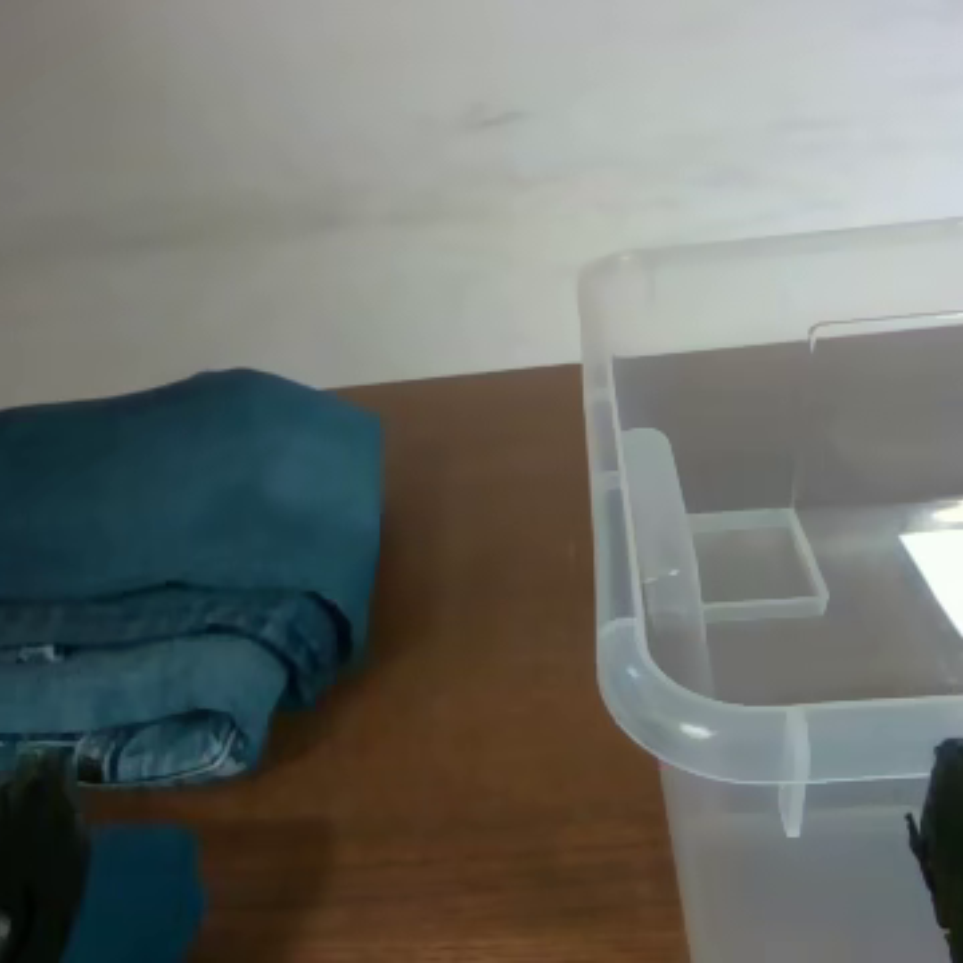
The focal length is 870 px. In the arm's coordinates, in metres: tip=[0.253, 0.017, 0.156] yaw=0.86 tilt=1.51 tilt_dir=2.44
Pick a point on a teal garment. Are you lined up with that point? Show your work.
Teal garment: pixel (94, 597)
Spot straight below the gripper: below the picture
Gap right in the picture ~ -0.187 m
Gap up in the picture ~ 0.219 m
Picture right, in the arm's axes = (cos(yaw), sin(yaw)) = (cos(0.86), sin(0.86)) = (0.652, 0.758)
Picture up, in the arm's axes = (-sin(yaw), cos(yaw)) = (-0.758, 0.652)
Move = gap right * picture right + gap up * picture up = -0.187 * (0.652, 0.758) + 0.219 * (-0.758, 0.652) = (-0.288, 0.001) m
Target = tip + move = (0.253, 0.017) + (-0.288, 0.001) = (-0.035, 0.018) m
Length of the move = sqrt((-0.288)**2 + 0.001**2) = 0.288 m
Lined up (within 0.02 m)? 0.288 >= 0.02, so no
